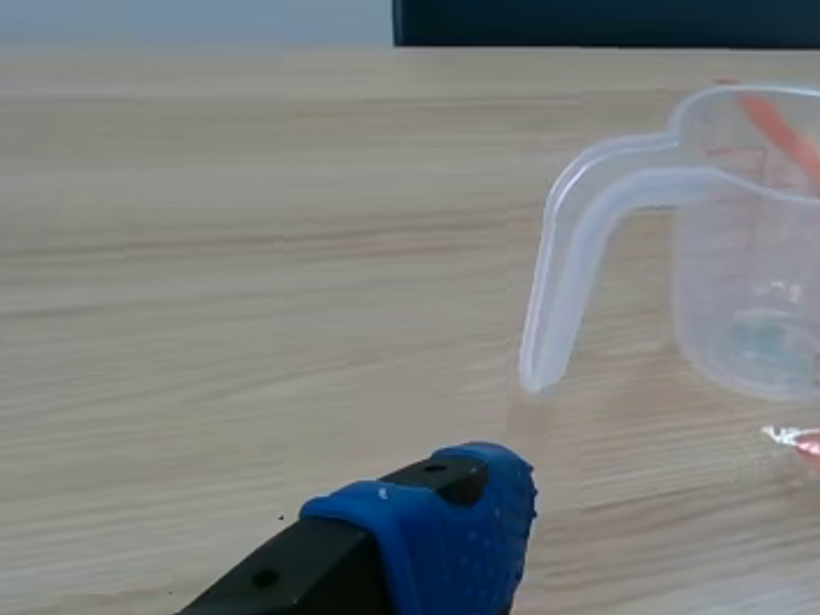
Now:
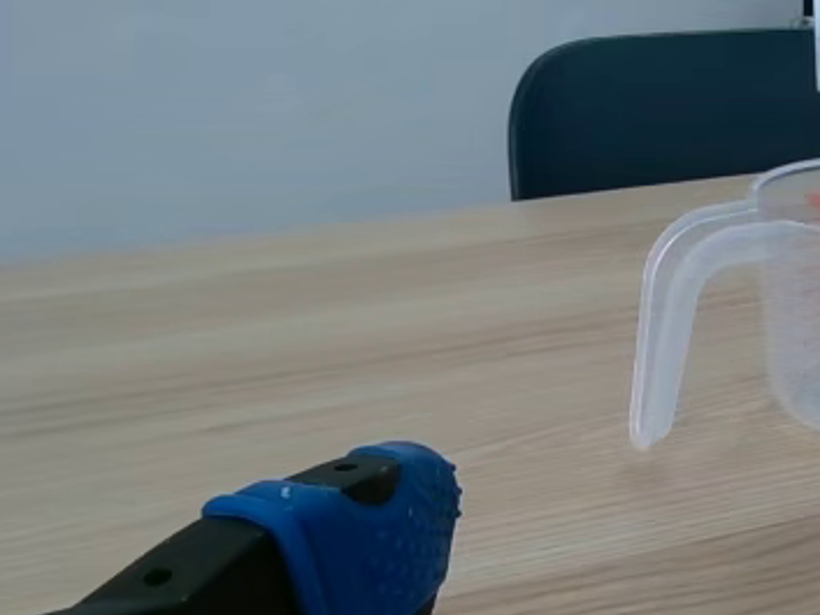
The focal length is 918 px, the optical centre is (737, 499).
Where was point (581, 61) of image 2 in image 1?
out of view
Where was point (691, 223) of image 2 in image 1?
[606, 153]
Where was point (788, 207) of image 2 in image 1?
[711, 137]
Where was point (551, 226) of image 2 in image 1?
[438, 86]
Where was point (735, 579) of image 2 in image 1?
[623, 556]
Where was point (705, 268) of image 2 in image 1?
[615, 209]
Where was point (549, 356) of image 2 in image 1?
[430, 258]
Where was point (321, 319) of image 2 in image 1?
[159, 177]
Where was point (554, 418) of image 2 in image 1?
[432, 340]
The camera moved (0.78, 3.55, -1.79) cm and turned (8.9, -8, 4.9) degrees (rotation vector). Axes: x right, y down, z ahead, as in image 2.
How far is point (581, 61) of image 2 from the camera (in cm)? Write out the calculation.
In image 1: out of view, so can't triangulate
Depth ≈ 67.7 cm
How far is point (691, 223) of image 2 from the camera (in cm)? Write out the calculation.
In image 1: (606, 153)
Lens distortion: small
Without the rotation = (606, 153) rotated by (-8.9, 8, -4.9) degrees = (716, 317)
Shift in y = 317 − 223 = 94 px
Pixels from centre = 317 − 499 = -182 px
Depth = (focal length × move down − pixels from centre × move ahead) ÷ shift = (918 × 3.55 − (-182) × (-1.79)) ÷ 94 = (3258.9 − 325.78) ÷ 94 = 2933.12 ÷ 94 = 31.2 cm
